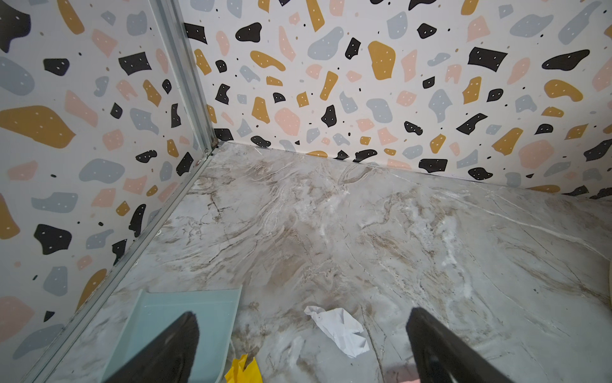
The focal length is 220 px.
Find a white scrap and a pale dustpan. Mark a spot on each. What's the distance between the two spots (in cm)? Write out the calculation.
White scrap: at (338, 326), depth ≈ 25.3 cm
Pale dustpan: at (214, 319), depth ≈ 26.6 cm
Gap in the image plane ≈ 15.2 cm
Depth gap = 26.6 - 25.3 = 1.3 cm
Total distance = sqrt(gap in the image plane^2 + depth gap^2) = sqrt(15.2^2 + 1.3^2) = 15.3 cm
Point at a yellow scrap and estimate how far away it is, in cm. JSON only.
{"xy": [243, 369], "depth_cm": 22.3}
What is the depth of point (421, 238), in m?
0.352
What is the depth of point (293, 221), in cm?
36.7
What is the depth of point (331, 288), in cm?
29.5
